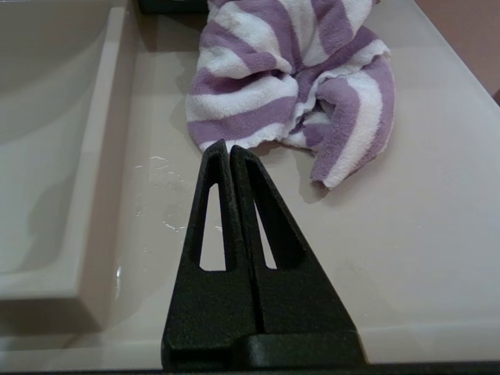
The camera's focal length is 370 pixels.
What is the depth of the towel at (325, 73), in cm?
30.9
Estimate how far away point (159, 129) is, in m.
0.333
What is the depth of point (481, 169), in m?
0.297
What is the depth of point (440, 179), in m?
0.294
